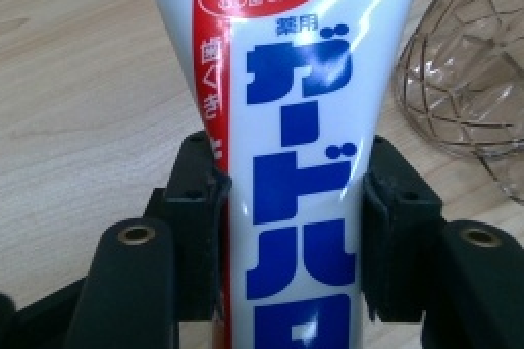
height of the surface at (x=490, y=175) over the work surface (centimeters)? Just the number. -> 0.0
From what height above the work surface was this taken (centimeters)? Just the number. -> 18.5
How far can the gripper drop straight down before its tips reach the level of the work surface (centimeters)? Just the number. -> 7.7
